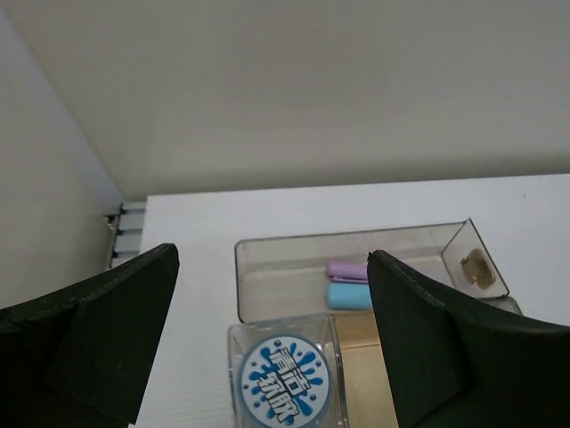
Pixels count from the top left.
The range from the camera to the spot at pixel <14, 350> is 6.2 cm.
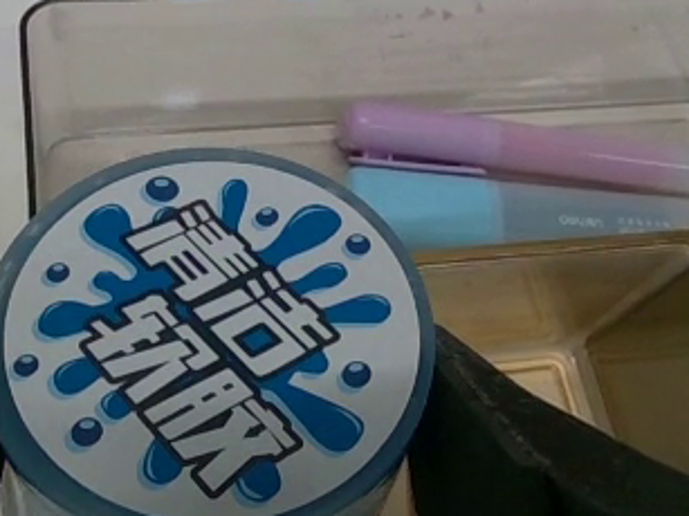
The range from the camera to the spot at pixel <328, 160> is 27.1 cm.
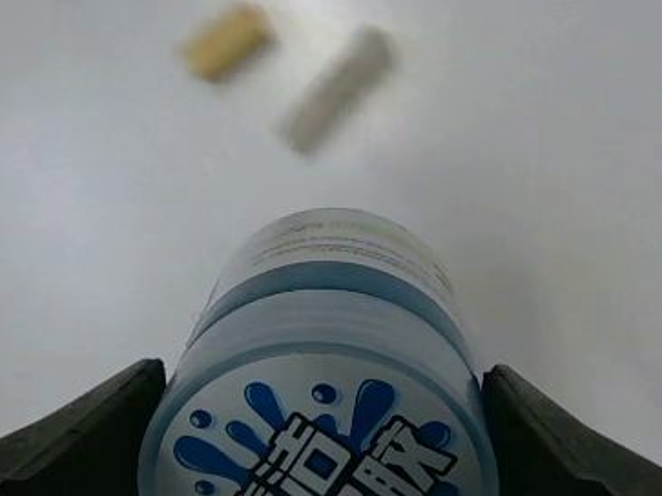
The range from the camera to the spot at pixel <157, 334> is 30.5 cm.
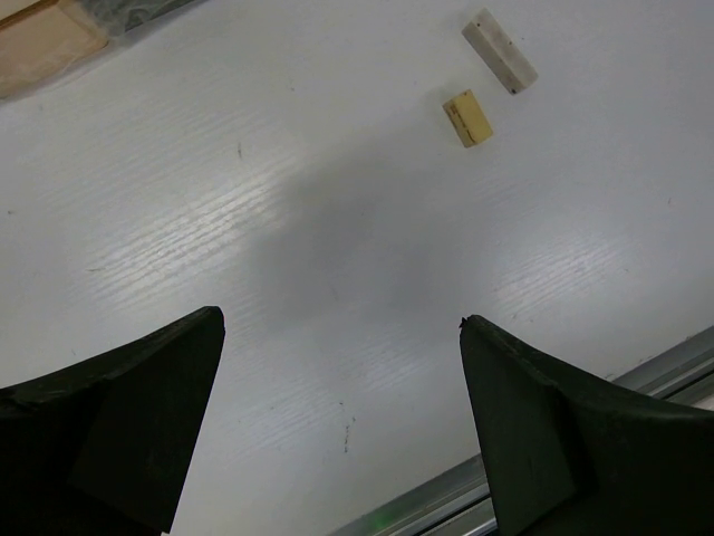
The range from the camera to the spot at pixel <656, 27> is 29.7 cm.
